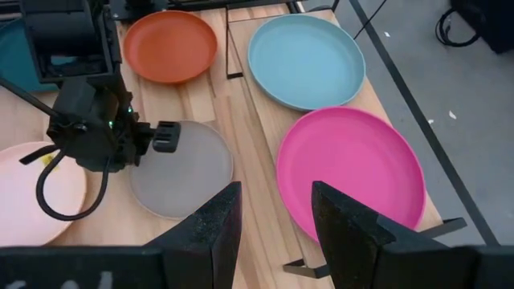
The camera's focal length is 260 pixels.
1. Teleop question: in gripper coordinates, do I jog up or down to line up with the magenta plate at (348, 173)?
down
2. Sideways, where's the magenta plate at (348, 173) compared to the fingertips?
right: 12.0 centimeters
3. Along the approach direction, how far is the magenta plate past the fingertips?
23.1 centimeters
